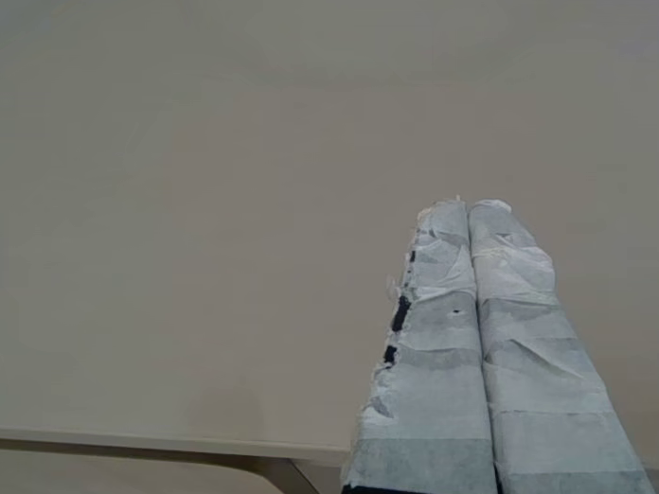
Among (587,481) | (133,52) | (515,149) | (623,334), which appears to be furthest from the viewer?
(133,52)

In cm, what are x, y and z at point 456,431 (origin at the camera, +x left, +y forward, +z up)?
(-1.7, 7.8, -2.4)

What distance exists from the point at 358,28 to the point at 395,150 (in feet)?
0.294

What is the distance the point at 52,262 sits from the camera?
0.899ft

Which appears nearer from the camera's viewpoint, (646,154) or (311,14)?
(646,154)

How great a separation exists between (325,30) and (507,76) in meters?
0.102

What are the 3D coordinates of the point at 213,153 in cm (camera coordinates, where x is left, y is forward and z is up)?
(5.2, 29.7, 4.3)

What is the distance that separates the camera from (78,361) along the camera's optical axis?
0.806 feet

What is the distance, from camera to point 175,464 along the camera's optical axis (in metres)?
0.226

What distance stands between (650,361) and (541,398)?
161 mm

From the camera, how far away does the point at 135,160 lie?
0.986 ft

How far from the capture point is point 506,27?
0.321m

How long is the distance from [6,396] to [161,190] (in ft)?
0.336

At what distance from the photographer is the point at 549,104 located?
28.9 cm

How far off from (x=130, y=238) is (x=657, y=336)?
0.219 m

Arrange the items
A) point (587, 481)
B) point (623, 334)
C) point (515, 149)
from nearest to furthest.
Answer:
point (587, 481), point (623, 334), point (515, 149)

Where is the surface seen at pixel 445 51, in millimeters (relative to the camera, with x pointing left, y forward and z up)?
(-61, 316, 102)

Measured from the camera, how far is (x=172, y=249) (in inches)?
10.60

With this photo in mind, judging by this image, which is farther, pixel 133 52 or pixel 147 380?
pixel 133 52

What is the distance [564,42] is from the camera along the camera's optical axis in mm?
311

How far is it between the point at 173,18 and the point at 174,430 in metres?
0.234

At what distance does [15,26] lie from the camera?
367mm

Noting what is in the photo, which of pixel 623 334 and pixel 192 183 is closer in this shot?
pixel 623 334
